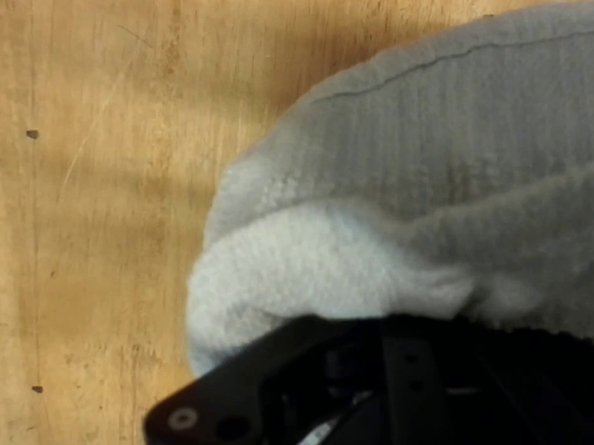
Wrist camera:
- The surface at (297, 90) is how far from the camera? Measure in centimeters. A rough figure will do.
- 24 centimeters
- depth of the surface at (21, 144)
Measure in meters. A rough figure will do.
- 0.25 meters
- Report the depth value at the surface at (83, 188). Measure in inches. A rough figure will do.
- 10 inches
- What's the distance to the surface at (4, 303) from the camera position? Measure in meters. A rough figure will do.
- 0.27 meters
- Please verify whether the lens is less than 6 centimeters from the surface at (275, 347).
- no
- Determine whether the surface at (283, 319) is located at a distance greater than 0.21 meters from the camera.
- no
